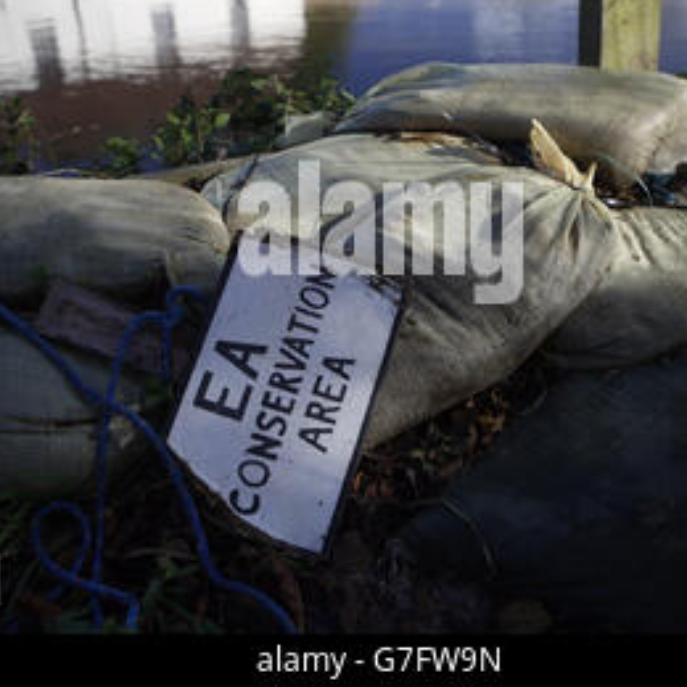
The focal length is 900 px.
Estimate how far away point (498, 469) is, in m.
1.06
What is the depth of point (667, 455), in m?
1.06
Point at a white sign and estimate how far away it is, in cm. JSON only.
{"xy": [286, 392], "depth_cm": 102.7}
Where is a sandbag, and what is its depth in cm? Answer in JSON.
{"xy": [653, 479], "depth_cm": 103.5}
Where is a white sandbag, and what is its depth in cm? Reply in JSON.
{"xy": [564, 107], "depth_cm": 148.9}
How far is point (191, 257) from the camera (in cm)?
114.0
